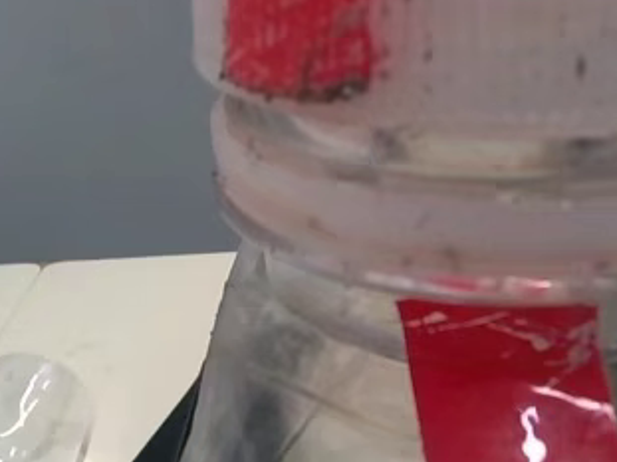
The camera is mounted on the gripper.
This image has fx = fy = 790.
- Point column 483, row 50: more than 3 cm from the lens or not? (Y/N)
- Y
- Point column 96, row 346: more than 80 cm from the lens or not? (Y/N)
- N
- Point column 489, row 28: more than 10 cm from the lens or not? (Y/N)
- N
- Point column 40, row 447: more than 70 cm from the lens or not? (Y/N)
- N
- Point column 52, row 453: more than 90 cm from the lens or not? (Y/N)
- N
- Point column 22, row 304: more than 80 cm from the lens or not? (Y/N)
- N
